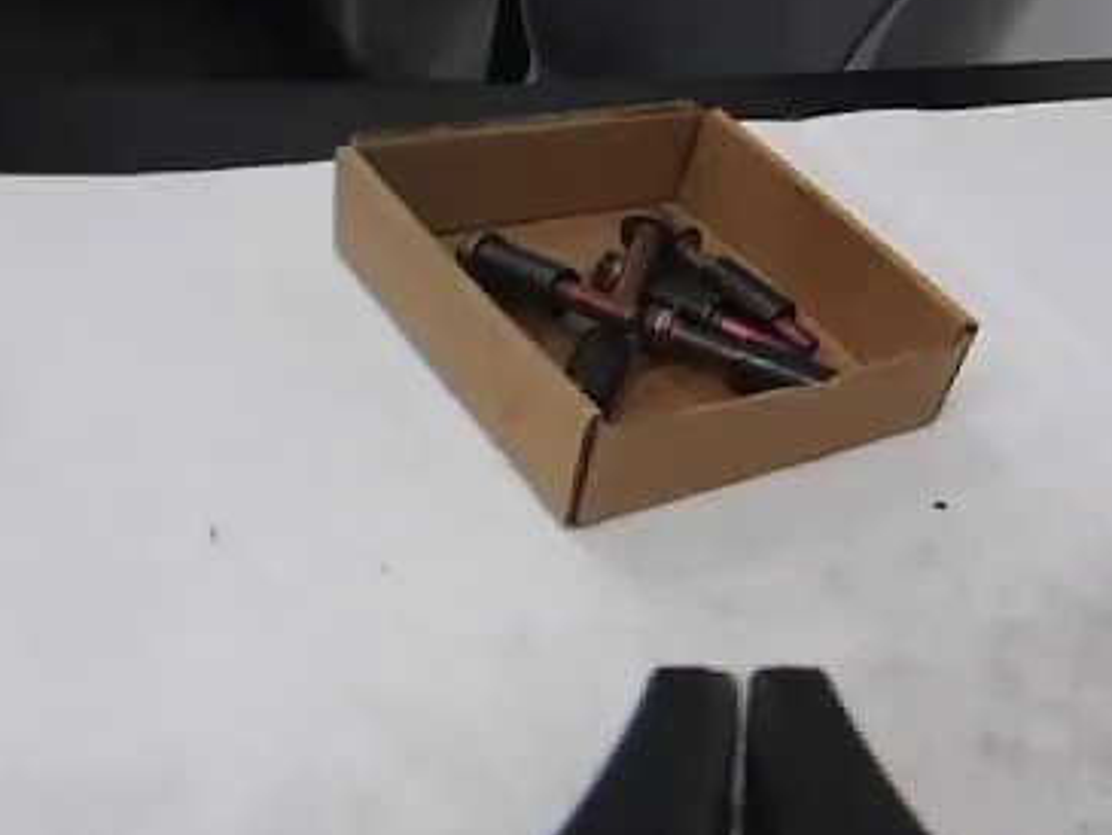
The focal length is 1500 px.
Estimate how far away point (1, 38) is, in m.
1.914
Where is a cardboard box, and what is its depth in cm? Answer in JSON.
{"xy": [543, 181], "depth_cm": 53.9}
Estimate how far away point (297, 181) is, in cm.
52.9
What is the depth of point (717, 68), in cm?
109.7
